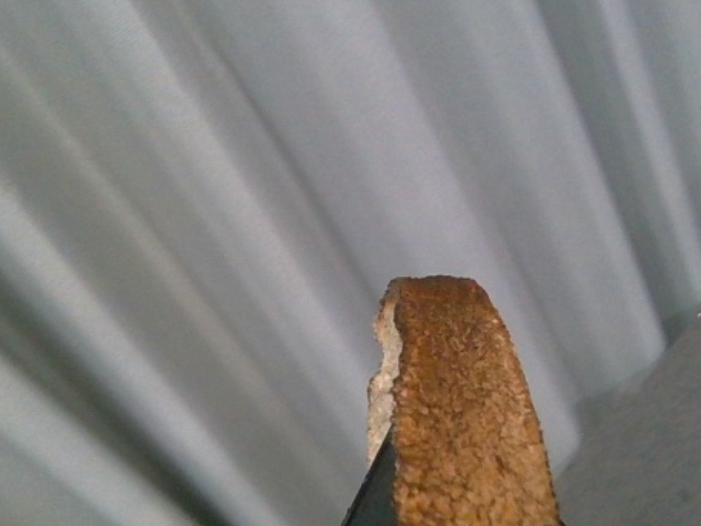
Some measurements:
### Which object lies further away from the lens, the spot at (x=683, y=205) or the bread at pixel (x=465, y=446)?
spot at (x=683, y=205)

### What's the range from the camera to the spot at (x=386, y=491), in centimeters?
7.3

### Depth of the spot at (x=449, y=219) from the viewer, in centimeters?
47.1

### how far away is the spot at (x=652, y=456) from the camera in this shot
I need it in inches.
21.6

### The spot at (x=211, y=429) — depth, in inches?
16.1

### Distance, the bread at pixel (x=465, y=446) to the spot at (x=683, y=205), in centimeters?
62.7

